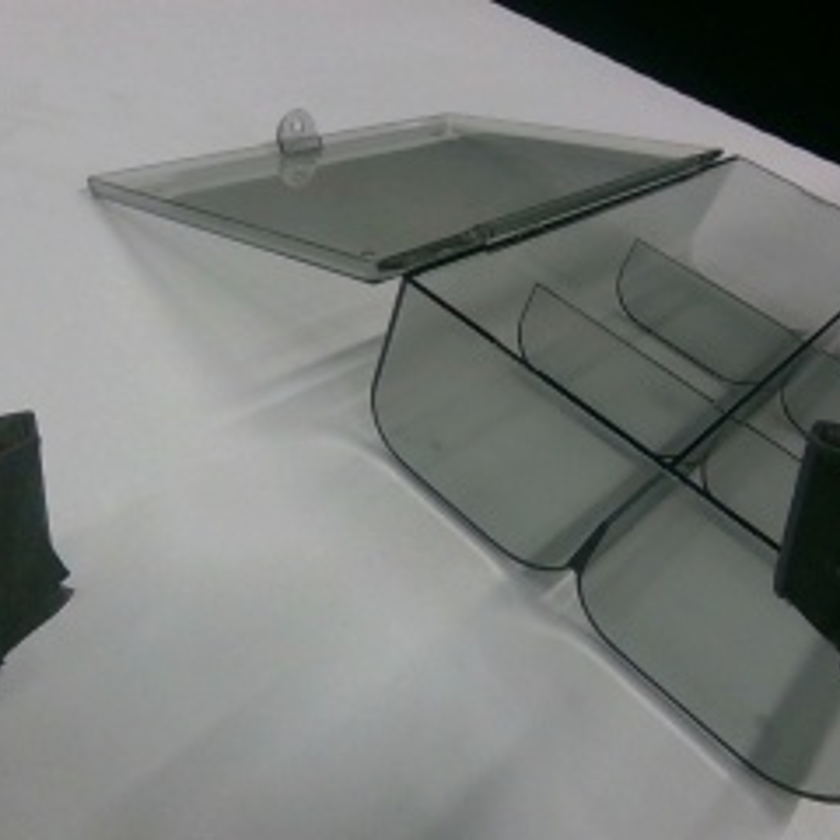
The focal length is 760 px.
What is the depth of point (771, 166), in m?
0.42
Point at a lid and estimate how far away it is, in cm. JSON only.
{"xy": [376, 201], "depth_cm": 27.4}
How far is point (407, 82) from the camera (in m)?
0.38
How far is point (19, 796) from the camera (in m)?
0.11
